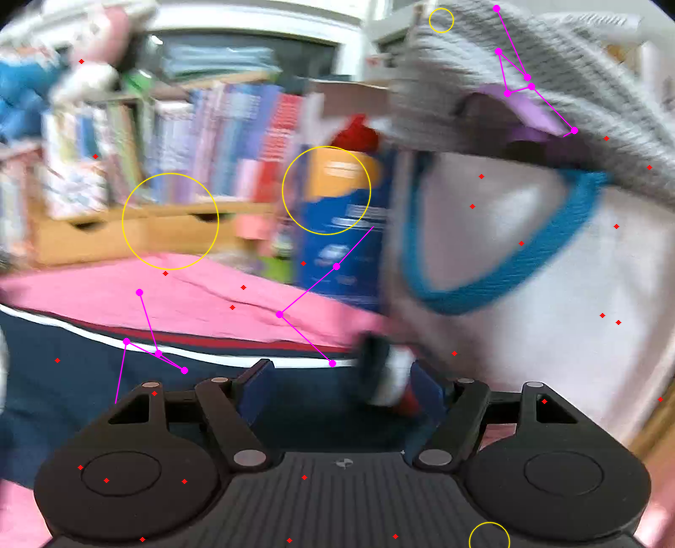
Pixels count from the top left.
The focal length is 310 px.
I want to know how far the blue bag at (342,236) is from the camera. 12.6 inches
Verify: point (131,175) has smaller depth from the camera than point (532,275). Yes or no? no
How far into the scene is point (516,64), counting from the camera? 4.3 inches
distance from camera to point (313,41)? 23.0 inches
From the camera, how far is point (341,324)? 12.5 inches
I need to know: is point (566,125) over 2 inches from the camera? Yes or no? yes
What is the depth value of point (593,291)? 4.3 inches
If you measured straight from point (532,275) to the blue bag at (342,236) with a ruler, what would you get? 8.6 inches
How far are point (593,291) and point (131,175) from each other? 25.2 inches
